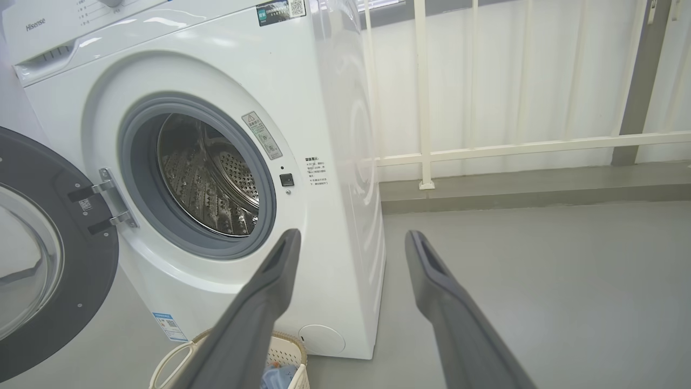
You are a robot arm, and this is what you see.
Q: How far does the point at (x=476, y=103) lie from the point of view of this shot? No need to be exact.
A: 106 cm
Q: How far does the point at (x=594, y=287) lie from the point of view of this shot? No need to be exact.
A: 67 cm
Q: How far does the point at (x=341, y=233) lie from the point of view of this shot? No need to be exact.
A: 45 cm
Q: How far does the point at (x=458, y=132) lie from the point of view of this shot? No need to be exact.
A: 113 cm
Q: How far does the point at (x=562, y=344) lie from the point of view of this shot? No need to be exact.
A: 56 cm
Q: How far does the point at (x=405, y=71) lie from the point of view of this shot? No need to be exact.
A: 104 cm
